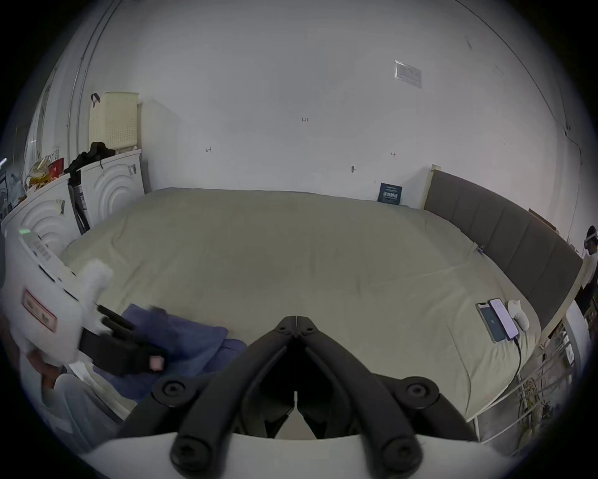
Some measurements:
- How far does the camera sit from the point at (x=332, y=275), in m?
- 0.422 m
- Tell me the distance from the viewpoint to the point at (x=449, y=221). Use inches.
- 30.8 in
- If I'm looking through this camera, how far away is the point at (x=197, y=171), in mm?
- 1082 mm
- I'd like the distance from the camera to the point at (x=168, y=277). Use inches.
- 13.8 in
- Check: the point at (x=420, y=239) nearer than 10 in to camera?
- no
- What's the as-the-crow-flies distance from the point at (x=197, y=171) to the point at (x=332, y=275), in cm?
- 119.4 cm
